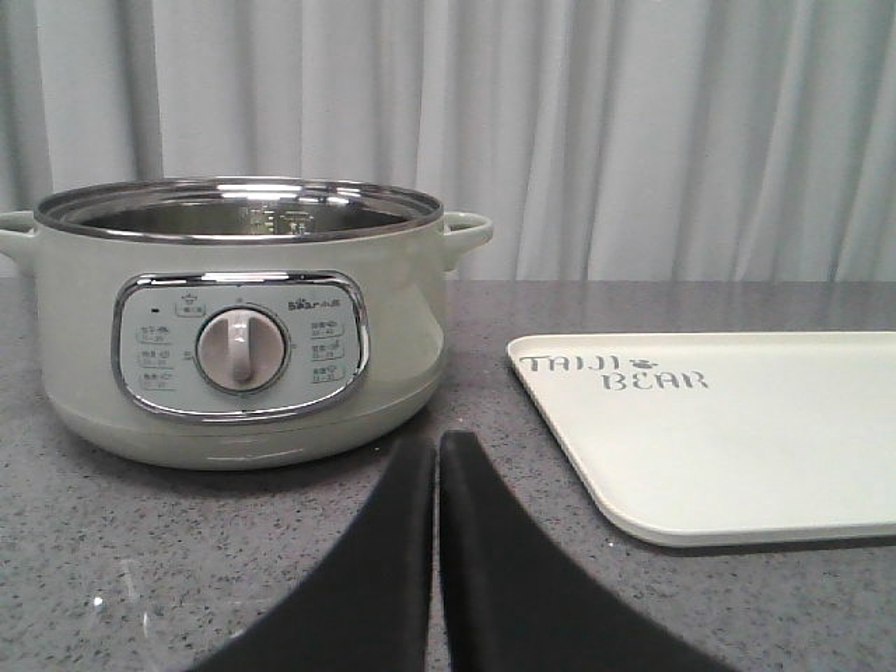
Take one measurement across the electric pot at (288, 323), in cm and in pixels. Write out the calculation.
True size ≈ 22.4 cm
Edge pixels: (38, 323), (444, 323)
Size in pixels = 444 - 38 = 406 px
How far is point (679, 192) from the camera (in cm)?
79.3
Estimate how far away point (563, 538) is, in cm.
33.4
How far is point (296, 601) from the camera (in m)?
0.070
